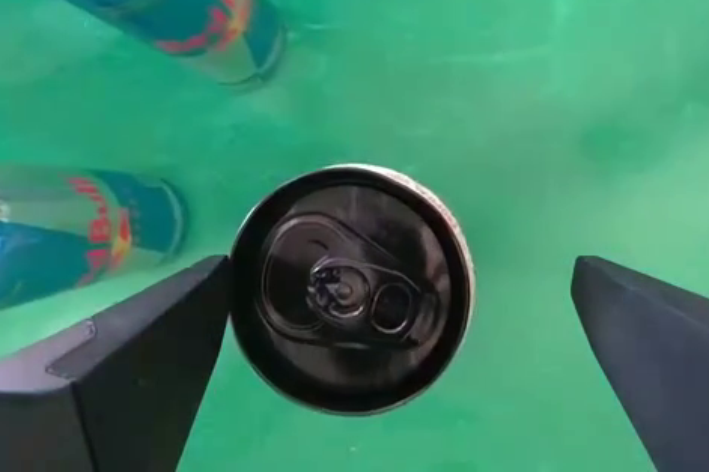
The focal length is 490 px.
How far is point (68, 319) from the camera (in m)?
0.29
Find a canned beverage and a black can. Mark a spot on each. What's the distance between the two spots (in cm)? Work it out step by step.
Canned beverage: pixel (11, 233), depth: about 15.3 cm
Black can: pixel (351, 256), depth: about 10.5 cm
Gap in the image plane: about 10.9 cm
Depth gap = 15.3 - 10.5 = 4.8 cm
Straight-line distance = sqrt(gap in the image plane^2 + depth gap^2) = sqrt(10.9^2 + 4.8^2) = 11.9 cm
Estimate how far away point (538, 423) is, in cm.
25.7
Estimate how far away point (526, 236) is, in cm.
25.7
